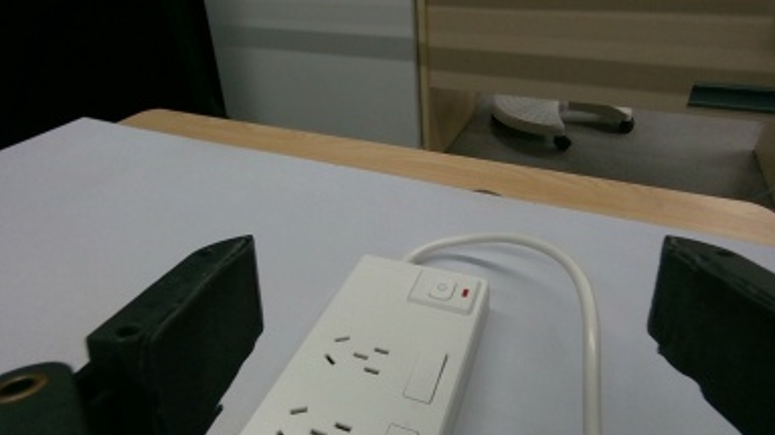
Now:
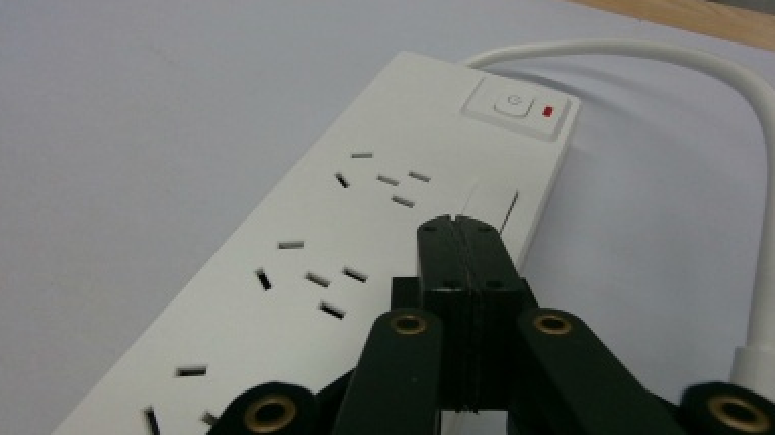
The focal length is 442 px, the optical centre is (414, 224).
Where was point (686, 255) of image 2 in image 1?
[573, 383]
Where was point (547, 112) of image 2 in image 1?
[464, 293]
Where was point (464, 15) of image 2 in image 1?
[409, 212]
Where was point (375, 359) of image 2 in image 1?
out of view
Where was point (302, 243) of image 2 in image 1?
[306, 409]
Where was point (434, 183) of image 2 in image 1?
[391, 354]
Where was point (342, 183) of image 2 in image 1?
[330, 361]
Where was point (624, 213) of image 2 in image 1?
[529, 356]
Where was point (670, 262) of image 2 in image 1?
[562, 389]
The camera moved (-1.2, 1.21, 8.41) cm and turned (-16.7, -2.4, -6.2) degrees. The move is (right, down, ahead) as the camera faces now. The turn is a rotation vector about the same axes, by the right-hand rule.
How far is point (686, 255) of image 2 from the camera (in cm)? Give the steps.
In image 1: (573, 383)
Lens distortion: small
With the camera's turn undone = (573, 383) rotated by (16.7, 2.4, 6.2) degrees = (573, 265)
Parallax in x = 573 - 686 = -113 px
Pixels from centre = 573 - 414 = 159 px
Depth = (focal length * move right - pixels from centre * move ahead) / parallax = (442 * (-1.2) - 159 * 8.41) / (-113) = (-530.4 - 1337.19) / (-113) = -1867.59 / (-113) = 16.5 cm
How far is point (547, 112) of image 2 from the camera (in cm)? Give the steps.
In image 1: (464, 293)
Lens distortion: small
With the camera's turn undone = (464, 293) rotated by (16.7, 2.4, 6.2) degrees = (482, 170)
Parallax in x = 482 - 547 = -65 px
Pixels from centre = 482 - 414 = 68 px
Depth = (focal length * move right - pixels from centre * move ahead) / parallax = (442 * (-1.2) - 68 * 8.41) / (-65) = (-530.4 - 571.88) / (-65) = -1102.28 / (-65) = 17.0 cm
